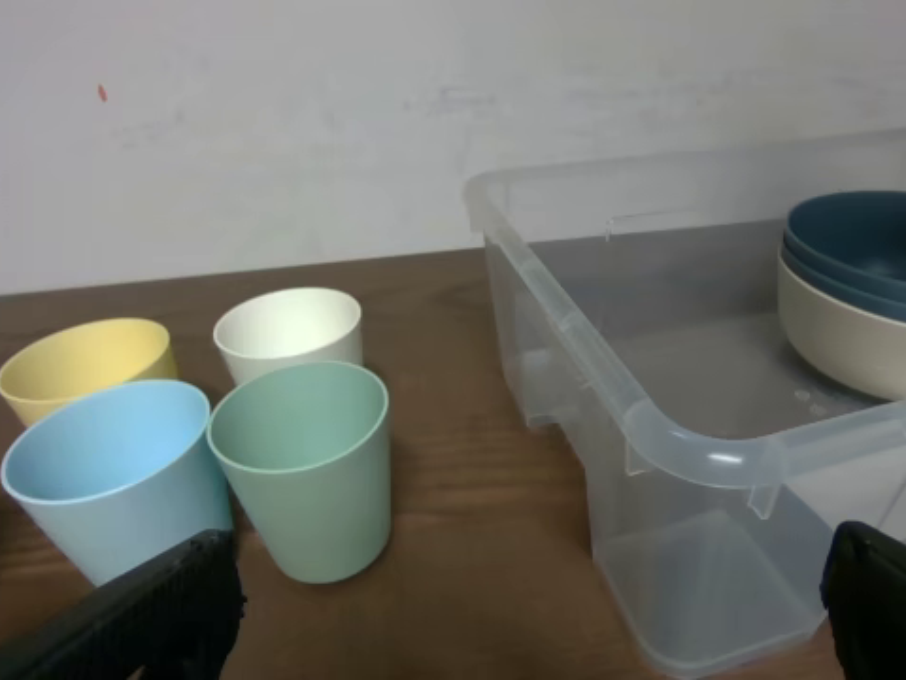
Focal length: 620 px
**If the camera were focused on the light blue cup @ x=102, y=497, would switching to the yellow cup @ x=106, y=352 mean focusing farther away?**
Yes

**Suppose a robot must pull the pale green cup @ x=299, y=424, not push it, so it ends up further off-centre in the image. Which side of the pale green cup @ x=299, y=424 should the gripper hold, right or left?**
Left

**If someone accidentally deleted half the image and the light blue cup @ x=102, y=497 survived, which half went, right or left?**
Right

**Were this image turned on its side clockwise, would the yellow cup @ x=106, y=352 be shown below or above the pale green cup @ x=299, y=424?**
Above

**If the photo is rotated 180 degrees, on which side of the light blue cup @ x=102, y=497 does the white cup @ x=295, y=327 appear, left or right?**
Left

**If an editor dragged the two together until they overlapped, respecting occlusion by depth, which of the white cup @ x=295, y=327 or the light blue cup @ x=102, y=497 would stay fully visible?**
The light blue cup

